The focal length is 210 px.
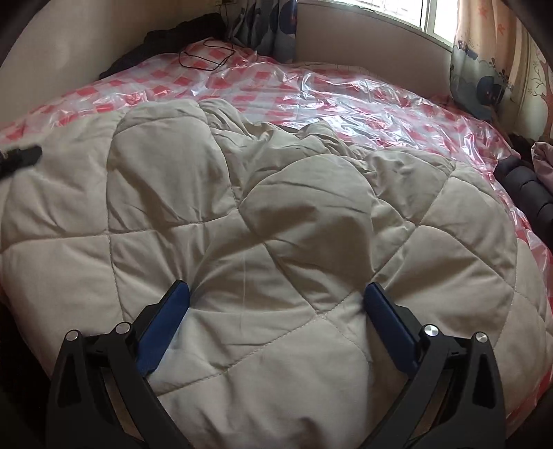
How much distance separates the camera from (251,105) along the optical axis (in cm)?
47.2

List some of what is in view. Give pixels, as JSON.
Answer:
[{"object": "beige quilted garment", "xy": [277, 214]}, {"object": "clear plastic sheet", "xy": [346, 93]}, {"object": "black cable", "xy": [204, 57]}]

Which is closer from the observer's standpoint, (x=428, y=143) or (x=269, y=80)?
(x=428, y=143)

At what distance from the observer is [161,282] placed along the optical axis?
0.097 metres

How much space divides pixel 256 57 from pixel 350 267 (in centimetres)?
95.6

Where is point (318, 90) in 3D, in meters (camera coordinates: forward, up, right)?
(0.584, 0.439, 0.132)

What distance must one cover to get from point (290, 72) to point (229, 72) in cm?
24.1

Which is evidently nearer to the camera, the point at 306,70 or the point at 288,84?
the point at 288,84

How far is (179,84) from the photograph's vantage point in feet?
1.837

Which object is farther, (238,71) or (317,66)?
(317,66)

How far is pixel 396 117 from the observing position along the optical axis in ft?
1.691

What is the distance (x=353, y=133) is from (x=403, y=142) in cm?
12.4

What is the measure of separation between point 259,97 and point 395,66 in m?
0.788

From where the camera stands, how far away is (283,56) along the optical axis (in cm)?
76.0

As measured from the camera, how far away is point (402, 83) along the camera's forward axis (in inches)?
30.19

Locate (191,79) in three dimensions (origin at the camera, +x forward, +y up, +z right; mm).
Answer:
(578, 511, -298)

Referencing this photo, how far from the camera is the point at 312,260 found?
105 millimetres

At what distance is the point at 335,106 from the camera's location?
51.8 cm
